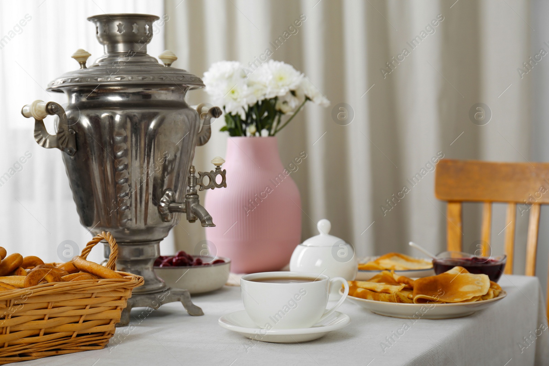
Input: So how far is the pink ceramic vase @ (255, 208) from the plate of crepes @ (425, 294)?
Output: approximately 0.391 metres
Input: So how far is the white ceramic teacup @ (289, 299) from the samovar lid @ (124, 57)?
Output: approximately 0.405 metres
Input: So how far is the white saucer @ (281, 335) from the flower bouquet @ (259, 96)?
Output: approximately 0.575 metres
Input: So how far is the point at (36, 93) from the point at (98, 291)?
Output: approximately 1.079 metres
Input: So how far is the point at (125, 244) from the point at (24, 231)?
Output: approximately 0.900 metres
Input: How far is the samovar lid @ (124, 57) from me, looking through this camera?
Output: approximately 1.092 metres
